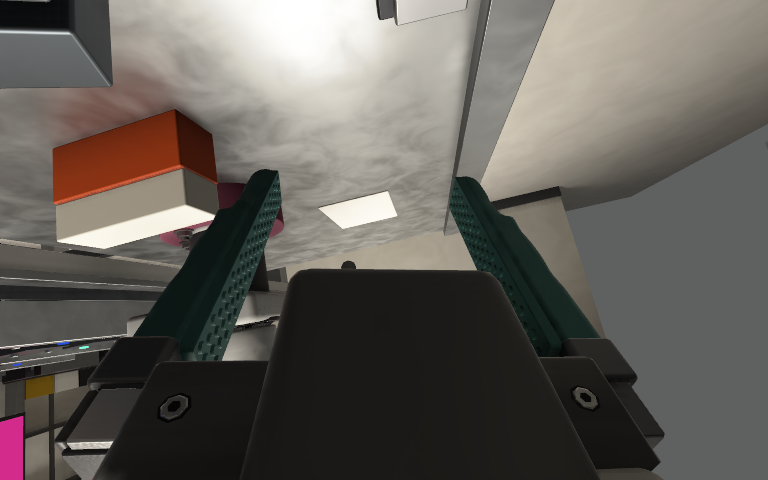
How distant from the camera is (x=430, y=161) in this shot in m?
0.534

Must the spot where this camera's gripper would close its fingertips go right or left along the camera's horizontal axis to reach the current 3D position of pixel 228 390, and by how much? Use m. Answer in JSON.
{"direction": "left", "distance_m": 0.018}

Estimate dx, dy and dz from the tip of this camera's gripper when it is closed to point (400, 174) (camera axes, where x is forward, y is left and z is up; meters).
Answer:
(0.394, -0.034, 0.081)

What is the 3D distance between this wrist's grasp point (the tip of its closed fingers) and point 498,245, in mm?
72

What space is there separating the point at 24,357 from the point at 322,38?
145.9 cm

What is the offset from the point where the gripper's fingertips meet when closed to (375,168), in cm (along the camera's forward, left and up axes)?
(35.0, 0.5, 8.2)

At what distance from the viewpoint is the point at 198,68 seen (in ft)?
0.876

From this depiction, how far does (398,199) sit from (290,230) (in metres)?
0.241

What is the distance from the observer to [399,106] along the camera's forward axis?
0.372 metres

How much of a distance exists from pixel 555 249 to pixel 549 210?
1.587ft

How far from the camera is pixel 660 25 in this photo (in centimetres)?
168.2

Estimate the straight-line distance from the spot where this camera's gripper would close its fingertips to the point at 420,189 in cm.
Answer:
49.7

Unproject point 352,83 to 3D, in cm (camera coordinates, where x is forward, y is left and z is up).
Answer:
(32.0, 2.9, 14.3)

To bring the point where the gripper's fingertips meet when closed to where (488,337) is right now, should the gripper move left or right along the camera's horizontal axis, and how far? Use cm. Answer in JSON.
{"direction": "right", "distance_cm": 2.0}

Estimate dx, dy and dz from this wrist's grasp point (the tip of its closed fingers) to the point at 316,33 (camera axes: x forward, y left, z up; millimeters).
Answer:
(91, 42, 128)

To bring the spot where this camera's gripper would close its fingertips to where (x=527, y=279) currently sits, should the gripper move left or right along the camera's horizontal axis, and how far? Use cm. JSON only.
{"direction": "right", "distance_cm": 5.0}

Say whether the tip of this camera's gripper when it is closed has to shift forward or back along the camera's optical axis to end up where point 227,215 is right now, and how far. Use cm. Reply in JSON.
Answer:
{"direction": "back", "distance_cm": 4.5}

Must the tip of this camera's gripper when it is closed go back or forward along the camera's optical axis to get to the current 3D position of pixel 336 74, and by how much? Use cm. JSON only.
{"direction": "forward", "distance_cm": 13.8}

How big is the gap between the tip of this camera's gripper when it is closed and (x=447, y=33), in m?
0.195

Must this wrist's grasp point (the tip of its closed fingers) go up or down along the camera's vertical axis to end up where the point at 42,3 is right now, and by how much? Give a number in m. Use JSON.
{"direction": "up", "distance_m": 0.070}
